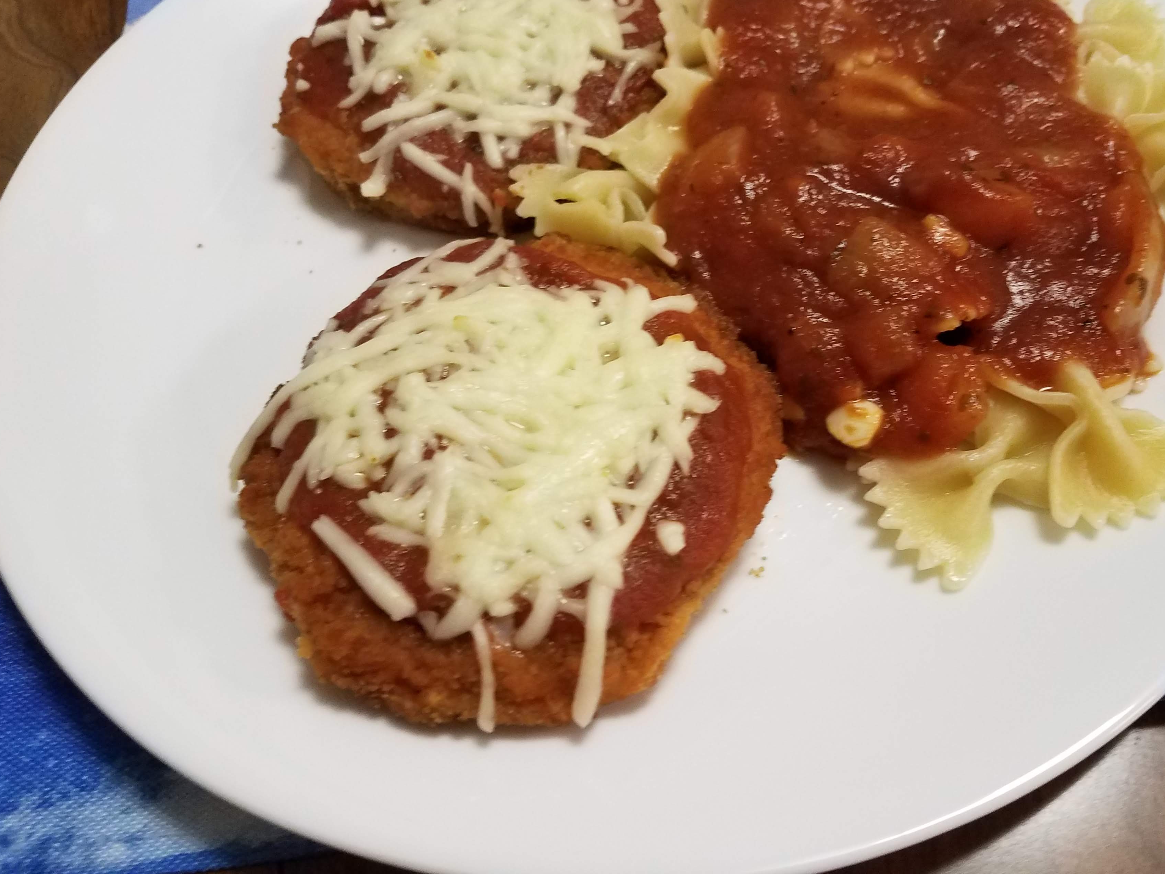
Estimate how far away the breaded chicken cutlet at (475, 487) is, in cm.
18.4
